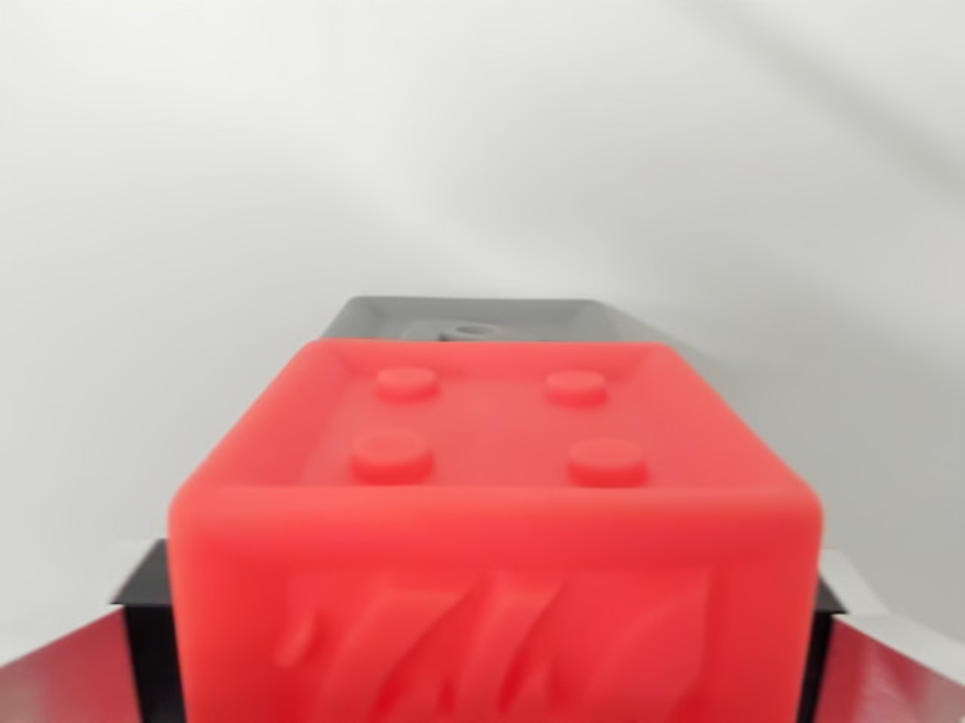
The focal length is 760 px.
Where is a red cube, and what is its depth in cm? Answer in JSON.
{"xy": [460, 533], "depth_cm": 6.5}
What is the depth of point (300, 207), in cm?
15.8
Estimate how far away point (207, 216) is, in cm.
15.9
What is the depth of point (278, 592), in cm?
6.6
